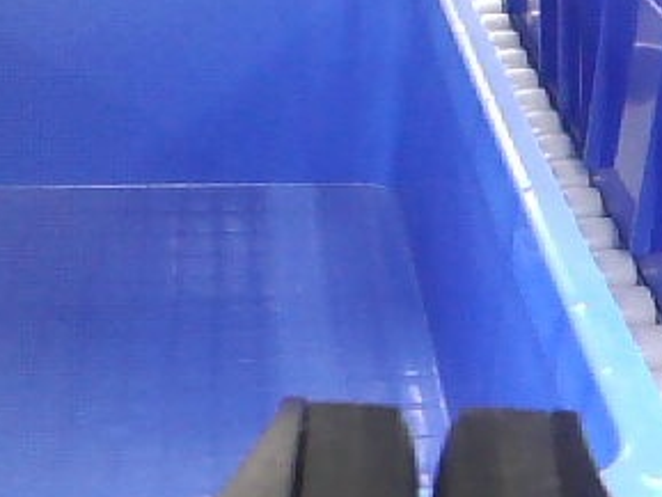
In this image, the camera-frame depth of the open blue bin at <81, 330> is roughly 54.0 cm.
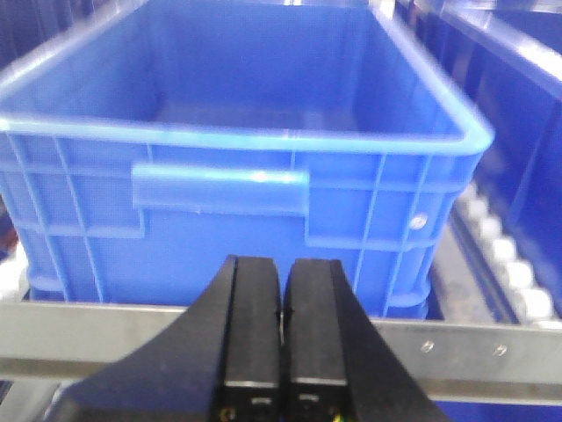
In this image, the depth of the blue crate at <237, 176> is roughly 25.1 cm.
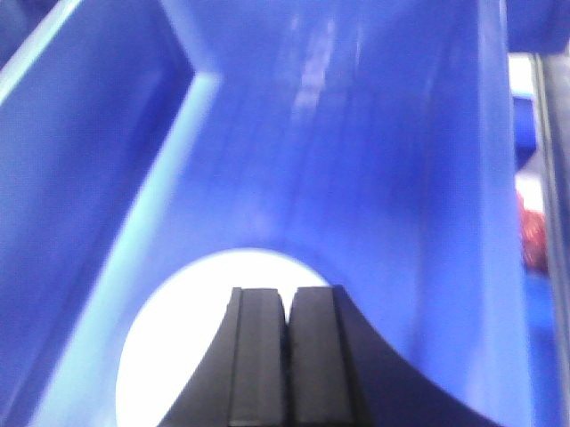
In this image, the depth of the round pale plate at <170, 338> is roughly 36.3 cm.
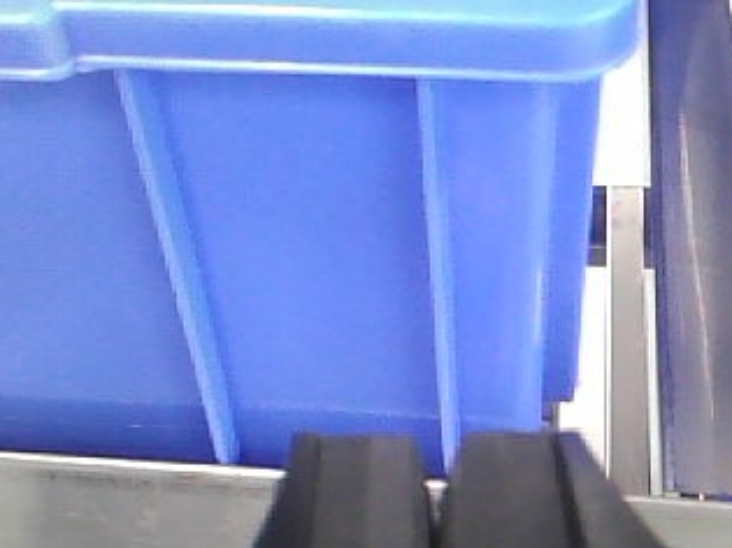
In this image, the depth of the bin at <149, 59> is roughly 24.5 cm.
